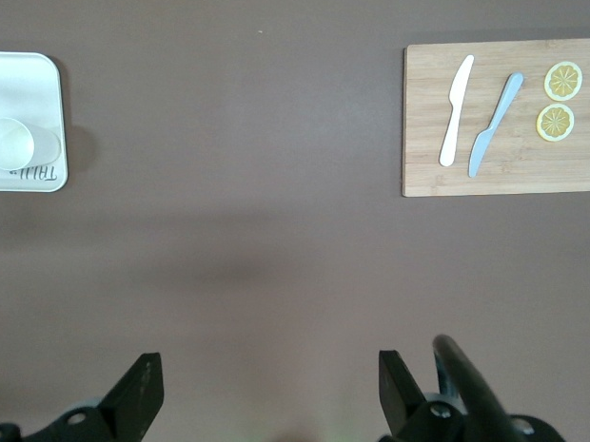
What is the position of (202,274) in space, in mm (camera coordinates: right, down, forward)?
(-163, 93, 644)

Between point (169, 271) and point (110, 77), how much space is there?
1.094 feet

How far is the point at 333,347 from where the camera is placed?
2.190ft

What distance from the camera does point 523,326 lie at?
0.660 metres

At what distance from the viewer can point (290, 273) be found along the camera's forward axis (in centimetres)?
64.4

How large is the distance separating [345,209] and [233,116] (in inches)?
9.49

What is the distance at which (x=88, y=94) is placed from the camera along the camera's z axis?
0.593 meters

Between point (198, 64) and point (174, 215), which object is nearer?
point (198, 64)

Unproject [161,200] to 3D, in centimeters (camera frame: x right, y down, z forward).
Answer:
(-22.6, -3.5, 62.2)

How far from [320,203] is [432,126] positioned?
0.219 m

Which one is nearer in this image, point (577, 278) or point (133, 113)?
point (133, 113)

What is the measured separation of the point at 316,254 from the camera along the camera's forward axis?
2.094 feet

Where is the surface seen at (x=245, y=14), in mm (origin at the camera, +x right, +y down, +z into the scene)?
(-78, -323, 574)

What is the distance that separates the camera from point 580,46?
1.879 ft

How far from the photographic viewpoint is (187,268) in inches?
25.30

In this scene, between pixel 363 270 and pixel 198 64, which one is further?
pixel 363 270

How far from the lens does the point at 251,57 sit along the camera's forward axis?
58.4 centimetres

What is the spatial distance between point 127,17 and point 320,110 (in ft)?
1.098

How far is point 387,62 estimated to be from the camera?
586 mm

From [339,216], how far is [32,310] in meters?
0.575

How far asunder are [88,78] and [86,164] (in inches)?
5.48
